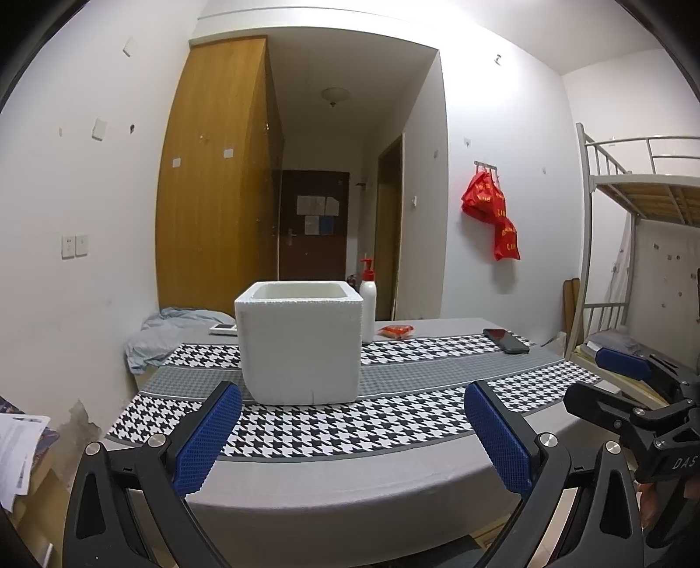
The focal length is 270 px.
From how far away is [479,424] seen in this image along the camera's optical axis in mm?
93

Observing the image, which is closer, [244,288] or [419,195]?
[244,288]

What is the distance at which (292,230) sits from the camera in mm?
3929

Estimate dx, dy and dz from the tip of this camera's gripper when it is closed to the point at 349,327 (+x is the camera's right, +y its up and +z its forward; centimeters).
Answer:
(-0.4, 0.4, 23.4)

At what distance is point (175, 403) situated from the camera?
13.33 inches

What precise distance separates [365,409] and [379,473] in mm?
131

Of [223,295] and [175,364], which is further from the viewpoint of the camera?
[223,295]

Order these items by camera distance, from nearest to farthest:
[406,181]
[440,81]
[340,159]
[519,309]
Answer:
[440,81]
[519,309]
[406,181]
[340,159]

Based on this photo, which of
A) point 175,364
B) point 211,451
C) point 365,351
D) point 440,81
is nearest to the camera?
point 211,451

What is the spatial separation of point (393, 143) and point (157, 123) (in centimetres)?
212.7

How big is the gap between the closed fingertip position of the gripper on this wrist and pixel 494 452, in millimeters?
77

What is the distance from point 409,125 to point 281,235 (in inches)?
100.85

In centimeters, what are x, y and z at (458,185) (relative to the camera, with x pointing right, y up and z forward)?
(68.4, 76.6, 151.6)

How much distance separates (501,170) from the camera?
153.7 centimetres

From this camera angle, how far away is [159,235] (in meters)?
1.349

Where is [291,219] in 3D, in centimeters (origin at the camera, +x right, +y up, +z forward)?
(-92.6, 129.1, 388.1)

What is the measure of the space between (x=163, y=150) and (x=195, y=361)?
1.602 metres

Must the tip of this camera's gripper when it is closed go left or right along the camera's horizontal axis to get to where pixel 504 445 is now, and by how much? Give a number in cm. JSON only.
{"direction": "right", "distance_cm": 5.3}

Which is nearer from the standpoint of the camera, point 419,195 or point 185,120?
point 185,120

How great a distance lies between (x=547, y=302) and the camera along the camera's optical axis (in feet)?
6.158

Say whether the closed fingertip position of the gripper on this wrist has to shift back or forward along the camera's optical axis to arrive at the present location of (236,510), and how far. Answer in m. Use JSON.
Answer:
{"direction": "forward", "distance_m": 0.058}

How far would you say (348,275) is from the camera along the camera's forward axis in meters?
4.250

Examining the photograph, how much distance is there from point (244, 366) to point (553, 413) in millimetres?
495

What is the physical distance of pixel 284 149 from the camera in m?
3.591

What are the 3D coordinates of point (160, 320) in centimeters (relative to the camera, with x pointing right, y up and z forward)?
(-115.7, -9.6, 132.6)

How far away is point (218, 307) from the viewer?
1542 millimetres

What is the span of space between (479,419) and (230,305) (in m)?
1.669
